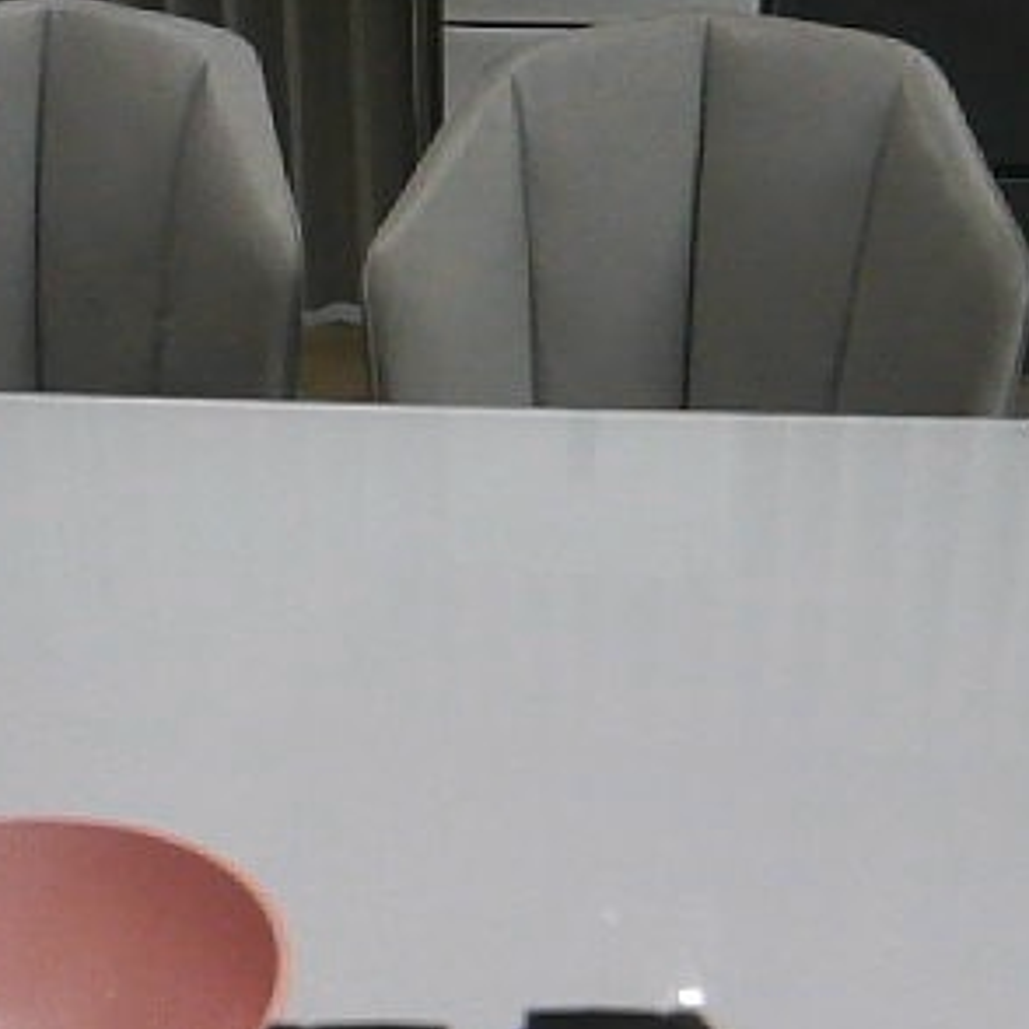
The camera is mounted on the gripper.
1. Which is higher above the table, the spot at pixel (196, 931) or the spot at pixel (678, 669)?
spot at pixel (196, 931)
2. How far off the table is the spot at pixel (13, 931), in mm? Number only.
37
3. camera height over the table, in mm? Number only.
260
